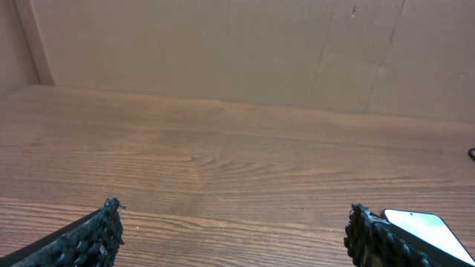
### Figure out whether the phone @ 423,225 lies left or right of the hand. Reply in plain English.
To grasp the phone @ 423,225, the jaws have to slide right.

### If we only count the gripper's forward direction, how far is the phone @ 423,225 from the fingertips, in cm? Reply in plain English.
Along the tool axis, the phone @ 423,225 sits beyond the tool tip by 15.1 cm.

